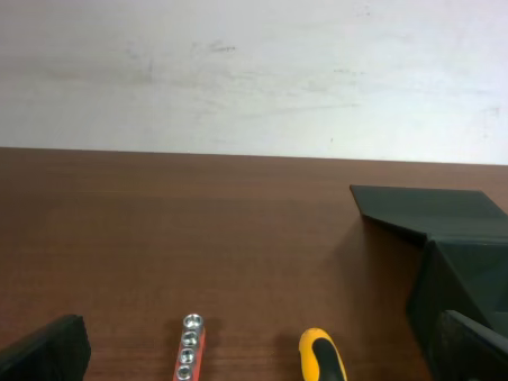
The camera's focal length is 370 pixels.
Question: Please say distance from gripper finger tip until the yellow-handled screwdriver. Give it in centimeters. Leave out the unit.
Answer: 17.3

